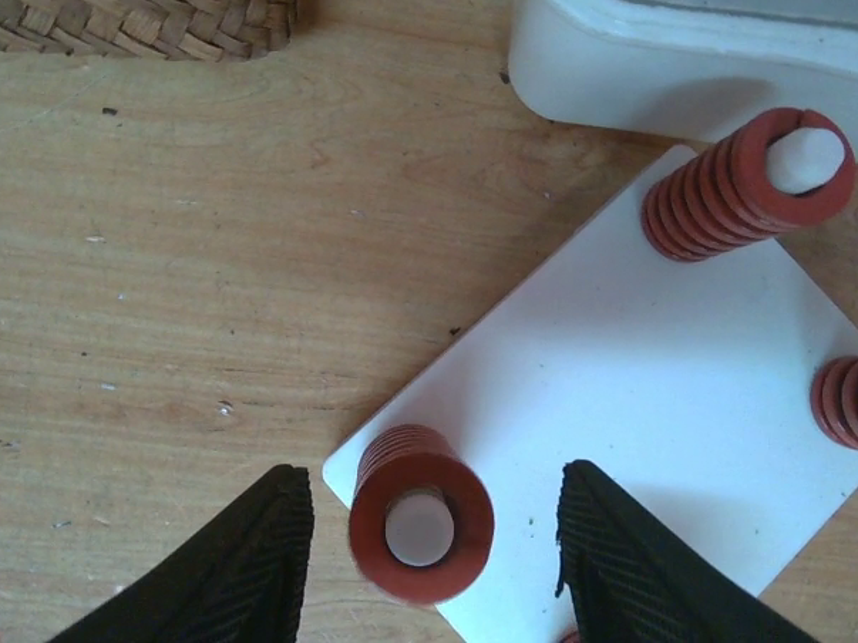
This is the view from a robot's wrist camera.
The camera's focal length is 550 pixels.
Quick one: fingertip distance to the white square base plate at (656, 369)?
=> About 10.5 cm.
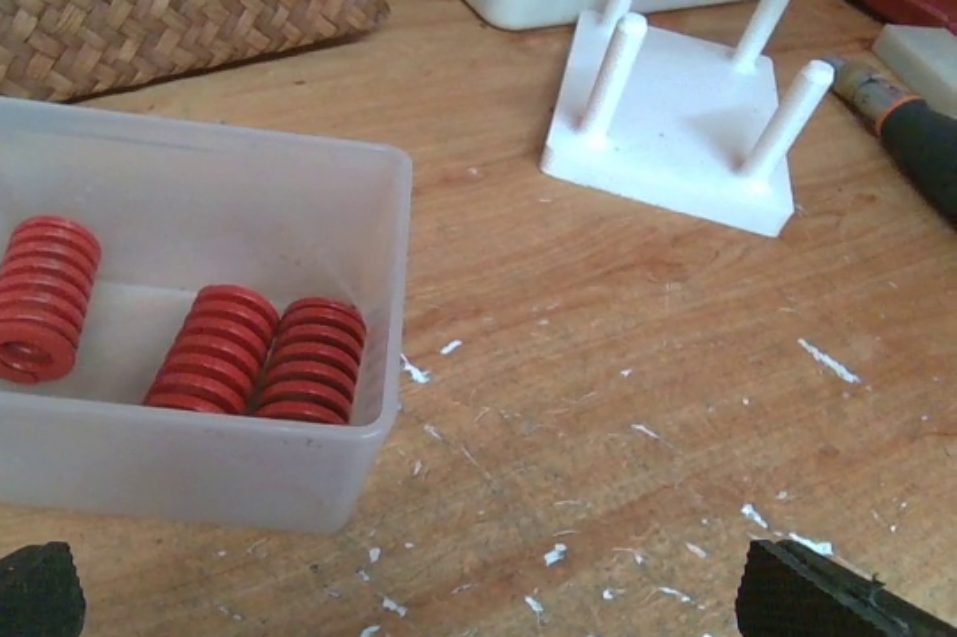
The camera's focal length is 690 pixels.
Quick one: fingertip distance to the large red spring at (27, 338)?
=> About 16.5 cm.
